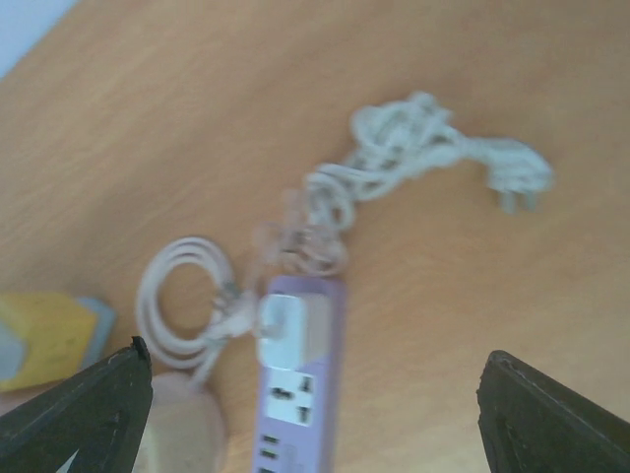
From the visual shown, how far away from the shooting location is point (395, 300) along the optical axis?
0.886 feet

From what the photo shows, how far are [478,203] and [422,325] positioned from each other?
0.09m

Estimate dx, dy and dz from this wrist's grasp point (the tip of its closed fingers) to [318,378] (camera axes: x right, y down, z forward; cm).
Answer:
(0.3, 6.1, 15.8)

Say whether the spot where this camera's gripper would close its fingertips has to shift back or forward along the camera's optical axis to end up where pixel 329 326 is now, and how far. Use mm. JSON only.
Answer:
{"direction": "forward", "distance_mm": 156}

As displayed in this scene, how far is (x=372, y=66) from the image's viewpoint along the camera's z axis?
0.30 m

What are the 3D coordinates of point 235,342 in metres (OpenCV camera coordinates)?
(-0.062, 0.089, 0.315)

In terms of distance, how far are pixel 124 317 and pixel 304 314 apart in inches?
9.10

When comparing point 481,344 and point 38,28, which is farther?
point 38,28

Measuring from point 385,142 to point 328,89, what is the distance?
0.09m

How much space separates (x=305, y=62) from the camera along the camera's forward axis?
1.063 feet

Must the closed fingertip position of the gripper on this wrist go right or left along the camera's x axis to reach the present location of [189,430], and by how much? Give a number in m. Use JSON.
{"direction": "left", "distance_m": 0.086}

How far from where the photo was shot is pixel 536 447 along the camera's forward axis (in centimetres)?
7.2

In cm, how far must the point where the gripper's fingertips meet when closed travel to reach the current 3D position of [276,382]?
18.4

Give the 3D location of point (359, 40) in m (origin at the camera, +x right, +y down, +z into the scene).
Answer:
(0.038, -0.154, 0.307)

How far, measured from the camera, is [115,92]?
16.27 inches

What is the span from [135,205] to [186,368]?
0.17m

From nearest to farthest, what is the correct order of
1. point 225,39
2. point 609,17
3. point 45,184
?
point 609,17, point 225,39, point 45,184

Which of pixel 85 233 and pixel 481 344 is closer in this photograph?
pixel 481 344

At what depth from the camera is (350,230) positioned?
0.29 meters

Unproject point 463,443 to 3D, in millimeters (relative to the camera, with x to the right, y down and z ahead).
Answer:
(95, 133, 242)

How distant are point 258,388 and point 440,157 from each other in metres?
0.22

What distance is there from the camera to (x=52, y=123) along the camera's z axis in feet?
1.47

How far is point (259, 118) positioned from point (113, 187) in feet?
0.58

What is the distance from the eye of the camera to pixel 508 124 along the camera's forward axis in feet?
0.84

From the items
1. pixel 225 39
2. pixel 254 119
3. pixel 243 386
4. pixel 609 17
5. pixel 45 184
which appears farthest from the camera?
pixel 45 184

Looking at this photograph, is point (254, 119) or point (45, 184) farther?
point (45, 184)

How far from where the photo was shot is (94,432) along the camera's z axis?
0.246 feet
